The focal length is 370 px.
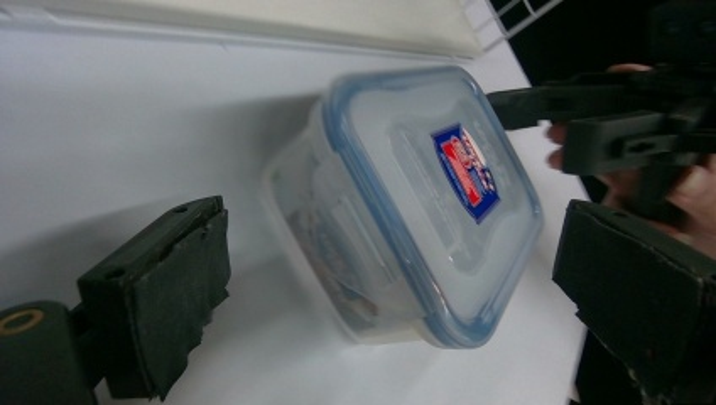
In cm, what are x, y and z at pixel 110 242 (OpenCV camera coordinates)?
(-6.7, 1.1, 9.9)

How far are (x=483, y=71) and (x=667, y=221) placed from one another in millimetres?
216

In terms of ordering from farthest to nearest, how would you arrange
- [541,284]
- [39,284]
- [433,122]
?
[541,284]
[433,122]
[39,284]

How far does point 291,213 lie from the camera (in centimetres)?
13.6

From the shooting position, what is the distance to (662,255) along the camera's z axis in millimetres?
64

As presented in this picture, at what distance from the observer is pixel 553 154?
0.765ft

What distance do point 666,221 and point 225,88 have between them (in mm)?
258

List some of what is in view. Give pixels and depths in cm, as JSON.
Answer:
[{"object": "container", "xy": [414, 203], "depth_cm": 11.3}]

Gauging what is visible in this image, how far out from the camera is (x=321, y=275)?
139 millimetres

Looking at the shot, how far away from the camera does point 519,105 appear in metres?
0.22

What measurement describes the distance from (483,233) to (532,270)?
0.560 ft

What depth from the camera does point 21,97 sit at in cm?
9.7

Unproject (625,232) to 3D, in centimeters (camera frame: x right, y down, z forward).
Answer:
(5.4, 0.6, 7.3)

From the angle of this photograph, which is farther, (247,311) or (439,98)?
(439,98)

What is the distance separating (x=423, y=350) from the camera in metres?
0.17

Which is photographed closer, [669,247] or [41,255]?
[669,247]

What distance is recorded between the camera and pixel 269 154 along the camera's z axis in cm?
14.7
